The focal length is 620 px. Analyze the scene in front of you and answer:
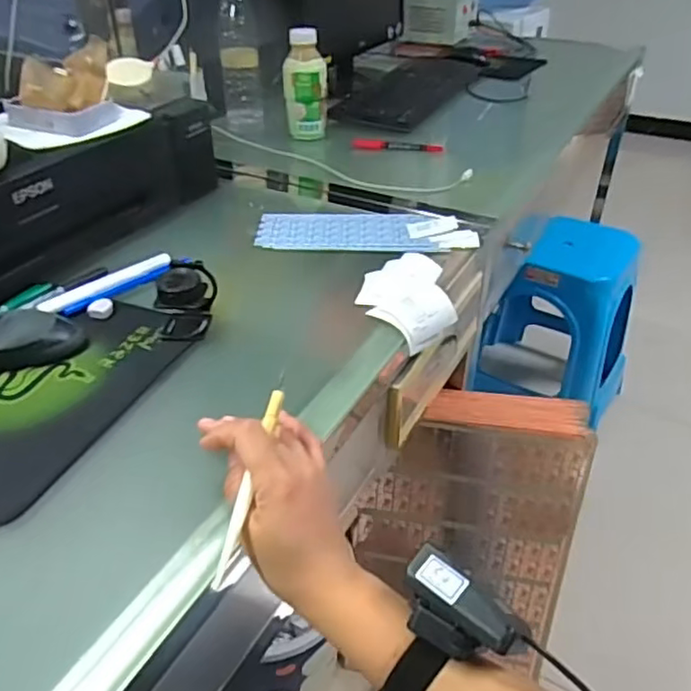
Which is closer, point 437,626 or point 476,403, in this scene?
point 437,626

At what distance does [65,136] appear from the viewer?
0.653 m

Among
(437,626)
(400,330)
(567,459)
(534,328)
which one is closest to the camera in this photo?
(437,626)

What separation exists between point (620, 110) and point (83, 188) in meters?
1.556

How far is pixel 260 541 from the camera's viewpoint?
1.233 feet

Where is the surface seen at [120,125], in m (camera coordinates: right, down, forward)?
(-0.249, -0.244, 0.690)

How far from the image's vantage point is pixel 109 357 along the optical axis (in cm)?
54.4

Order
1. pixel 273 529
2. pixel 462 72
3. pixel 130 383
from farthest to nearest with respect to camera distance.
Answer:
1. pixel 462 72
2. pixel 130 383
3. pixel 273 529

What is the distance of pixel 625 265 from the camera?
4.525 feet

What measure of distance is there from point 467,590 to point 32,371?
15.65 inches

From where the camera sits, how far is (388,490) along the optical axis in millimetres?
900

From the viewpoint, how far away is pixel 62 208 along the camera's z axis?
643 millimetres

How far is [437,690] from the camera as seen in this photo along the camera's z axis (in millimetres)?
323

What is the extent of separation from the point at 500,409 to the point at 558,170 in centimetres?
128.3

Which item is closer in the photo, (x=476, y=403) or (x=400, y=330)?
(x=400, y=330)

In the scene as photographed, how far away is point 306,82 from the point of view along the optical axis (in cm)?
99.0

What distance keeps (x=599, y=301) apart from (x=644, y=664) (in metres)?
0.961

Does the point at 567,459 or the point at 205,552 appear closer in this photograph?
the point at 205,552

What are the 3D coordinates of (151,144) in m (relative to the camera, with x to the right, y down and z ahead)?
(-0.229, -0.237, 0.734)

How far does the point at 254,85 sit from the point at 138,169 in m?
0.471

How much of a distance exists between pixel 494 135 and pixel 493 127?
2.4cm

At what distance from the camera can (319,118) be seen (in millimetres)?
1017

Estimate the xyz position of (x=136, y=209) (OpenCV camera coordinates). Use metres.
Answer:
(-0.253, -0.165, 0.757)
